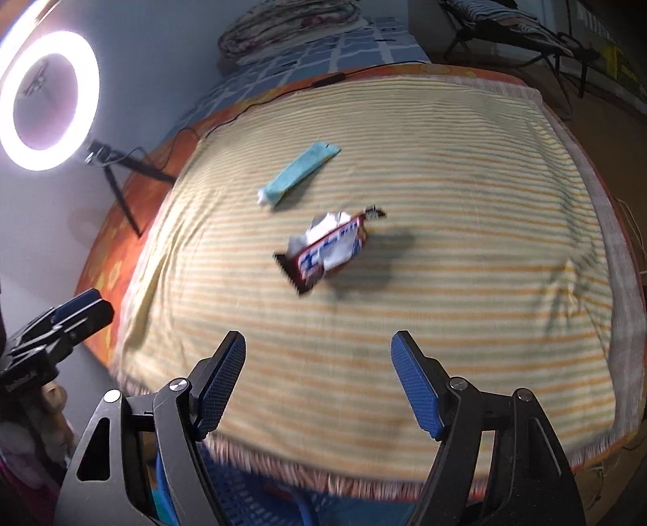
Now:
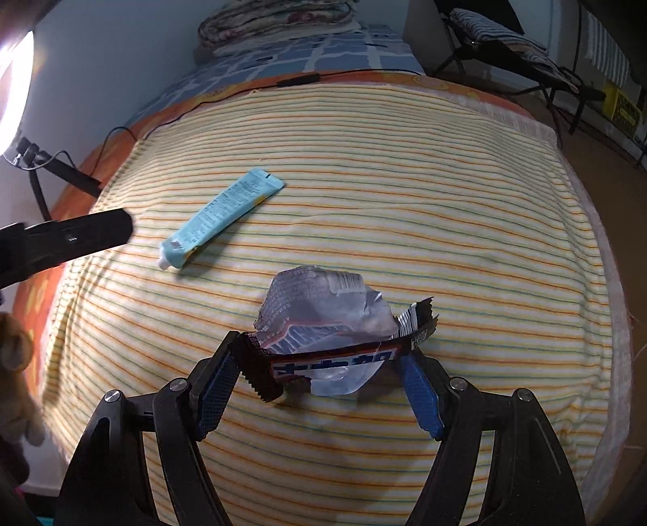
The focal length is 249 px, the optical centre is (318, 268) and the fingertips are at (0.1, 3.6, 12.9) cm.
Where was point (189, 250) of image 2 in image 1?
[283, 190]
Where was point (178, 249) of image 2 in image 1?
[275, 190]
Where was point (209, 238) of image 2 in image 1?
[295, 183]
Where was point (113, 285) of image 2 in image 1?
[210, 232]
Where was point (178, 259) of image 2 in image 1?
[276, 196]
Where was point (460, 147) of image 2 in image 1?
[456, 113]
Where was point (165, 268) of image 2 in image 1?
[264, 205]
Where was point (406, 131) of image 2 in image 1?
[416, 108]
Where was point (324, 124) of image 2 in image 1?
[357, 110]
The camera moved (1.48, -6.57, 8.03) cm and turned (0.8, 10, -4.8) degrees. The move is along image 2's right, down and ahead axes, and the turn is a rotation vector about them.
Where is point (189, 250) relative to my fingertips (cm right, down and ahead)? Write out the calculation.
In image 1: (283, 190)
Lens distortion: large, but it mostly cancels out here
Corrected for the turn = (283, 190) rotated by (-0.8, -10, 4.8) degrees = (244, 186)
Parallax in y = 186 − 250 = -64 px
Pixels from centre = 186 − 268 = -82 px
Depth = (focal length × move down − pixels from centre × move ahead) / parallax = (249 × (-6.57) − (-82) × 8.03) / (-64) = (-1635.93 − (-658.46)) / (-64) = -977.47 / (-64) = 15.3 cm
Right of the camera ≈ -8.8 cm
Down from the camera ≈ -1.2 cm
Offset = (right, down, depth) − fingertips = (-8.8, -1.2, 15.3) − (0.1, 3.6, 12.9) = (-8.9, -4.8, 2.4) cm
Between the fingers? no
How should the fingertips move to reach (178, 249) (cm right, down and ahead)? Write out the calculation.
In image 1: (275, 190)
Lens distortion: large, but it mostly cancels out here
Corrected for the turn = (275, 190) rotated by (-0.8, -10, 4.8) degrees = (236, 185)
Parallax in y = 185 − 249 = -64 px
Pixels from centre = 185 − 268 = -83 px
Depth = (focal length × move down − pixels from centre × move ahead) / parallax = (249 × (-6.57) − (-83) × 8.03) / (-64) = (-1635.93 − (-666.49)) / (-64) = -969.44 / (-64) = 15.1 cm
Right of the camera ≈ -9.6 cm
Down from the camera ≈ -1.3 cm
Offset = (right, down, depth) − fingertips = (-9.6, -1.3, 15.1) − (0.1, 3.6, 12.9) = (-9.7, -4.9, 2.2) cm
Between the fingers? no
